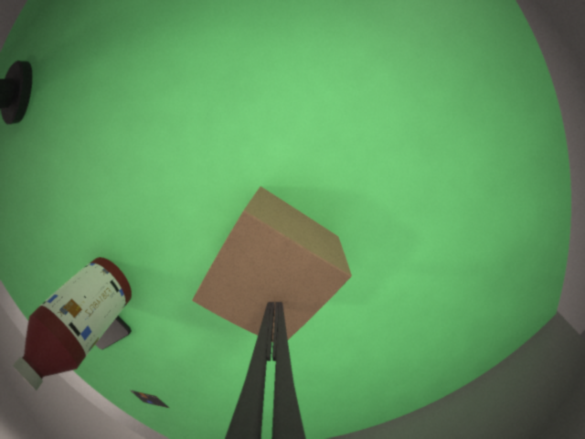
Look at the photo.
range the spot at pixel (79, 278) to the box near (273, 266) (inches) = 8.3
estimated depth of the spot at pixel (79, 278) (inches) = 6.7
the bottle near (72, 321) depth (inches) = 5.3
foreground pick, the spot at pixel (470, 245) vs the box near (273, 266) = box near (273, 266)
